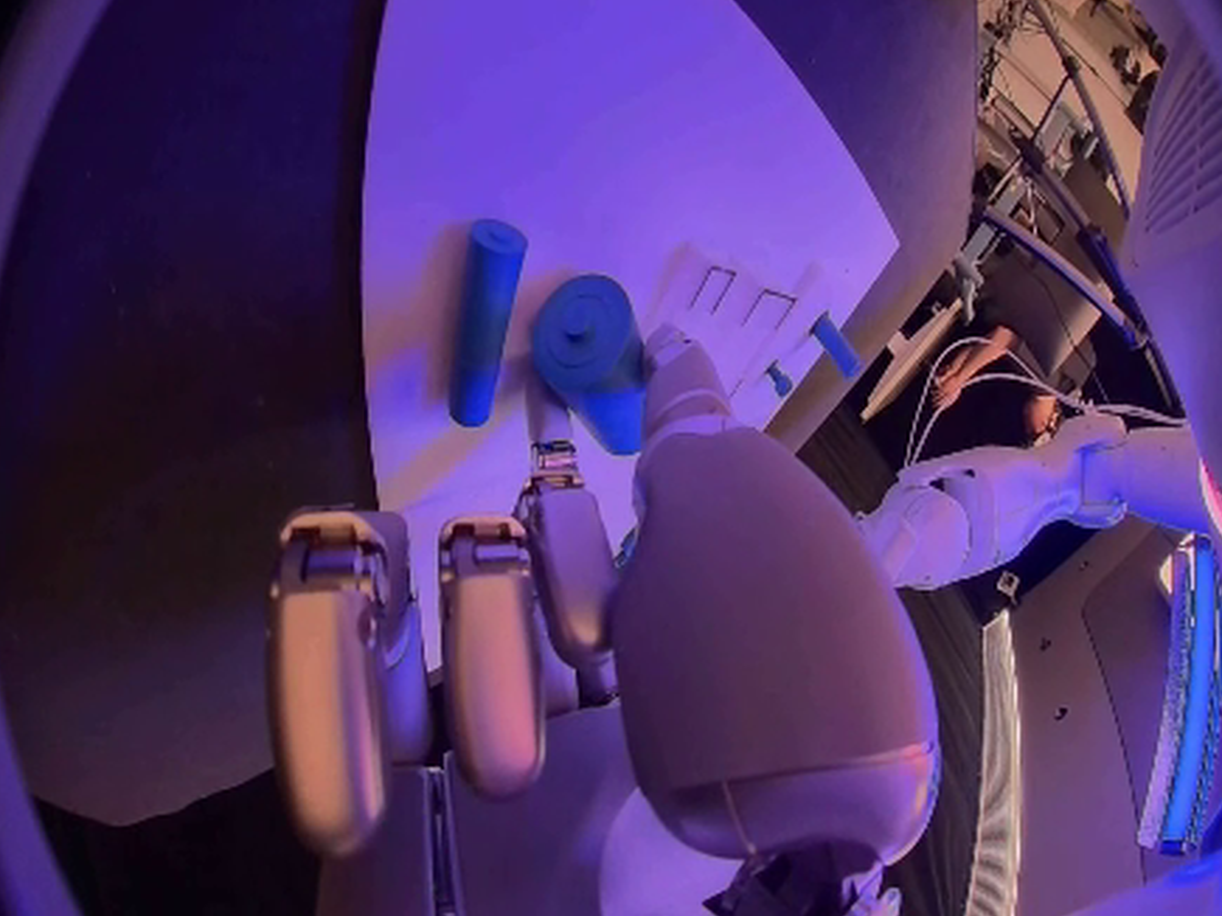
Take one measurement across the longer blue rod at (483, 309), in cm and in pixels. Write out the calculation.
True span ≈ 4.9 cm
Endpoints: (460, 422), (501, 224)
Apparent span = √((501 − 460)² + (422 − 224)²) = 202 px
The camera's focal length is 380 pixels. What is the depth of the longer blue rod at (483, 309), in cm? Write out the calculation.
Distance from the camera = focal length × true span / apparent span = 380 × 4.9 / 202 = 9.2 cm
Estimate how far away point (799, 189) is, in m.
0.14
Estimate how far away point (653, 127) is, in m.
0.09
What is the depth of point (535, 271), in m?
0.10
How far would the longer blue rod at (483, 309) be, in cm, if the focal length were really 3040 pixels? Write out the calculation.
Distance from the camera = focal length × true span / apparent span = 3040 × 4.9 / 202 = 73.7 cm
